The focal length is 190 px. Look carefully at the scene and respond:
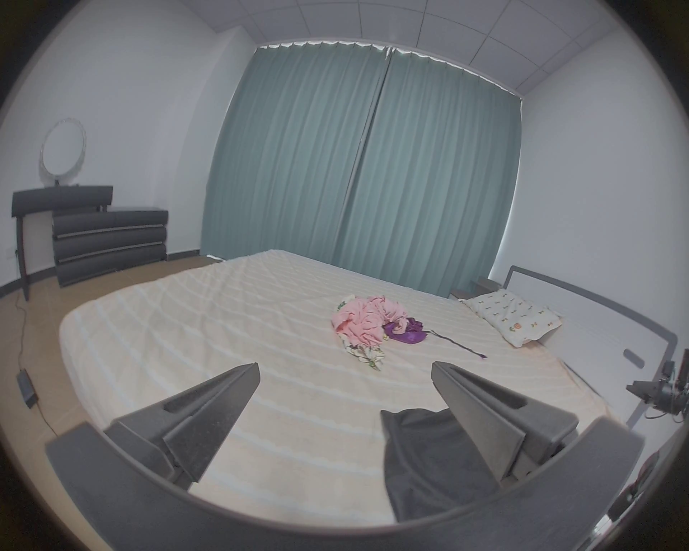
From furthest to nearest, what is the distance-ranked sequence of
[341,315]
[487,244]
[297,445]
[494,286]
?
[487,244]
[494,286]
[341,315]
[297,445]

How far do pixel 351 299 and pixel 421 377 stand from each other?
13.61 inches

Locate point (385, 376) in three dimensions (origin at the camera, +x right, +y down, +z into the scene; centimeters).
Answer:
(11.0, 26.3, 44.3)

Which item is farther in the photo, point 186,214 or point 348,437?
point 186,214

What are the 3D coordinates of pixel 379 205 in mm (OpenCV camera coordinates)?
(326, -646, 1625)

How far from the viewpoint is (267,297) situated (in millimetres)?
672

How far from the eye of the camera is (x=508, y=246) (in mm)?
1400

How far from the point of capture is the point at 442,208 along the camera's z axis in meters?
1.558

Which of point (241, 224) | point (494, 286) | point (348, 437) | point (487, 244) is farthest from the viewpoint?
point (241, 224)

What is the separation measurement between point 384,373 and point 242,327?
0.403 metres

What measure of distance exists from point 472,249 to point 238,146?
8.858 feet

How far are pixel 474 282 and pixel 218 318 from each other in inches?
81.67

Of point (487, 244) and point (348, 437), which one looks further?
point (487, 244)

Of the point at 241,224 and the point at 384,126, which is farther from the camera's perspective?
the point at 241,224

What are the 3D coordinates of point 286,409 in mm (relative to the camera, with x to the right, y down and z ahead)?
(-106, 246, 288)

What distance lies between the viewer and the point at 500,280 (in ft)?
4.706

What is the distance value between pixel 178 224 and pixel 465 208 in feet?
9.720

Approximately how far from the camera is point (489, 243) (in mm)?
1568

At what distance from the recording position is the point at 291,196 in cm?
169.7

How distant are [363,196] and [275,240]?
978 millimetres

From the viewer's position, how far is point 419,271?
172.0cm

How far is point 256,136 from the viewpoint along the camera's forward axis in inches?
62.42

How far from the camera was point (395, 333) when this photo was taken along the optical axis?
63.6 cm
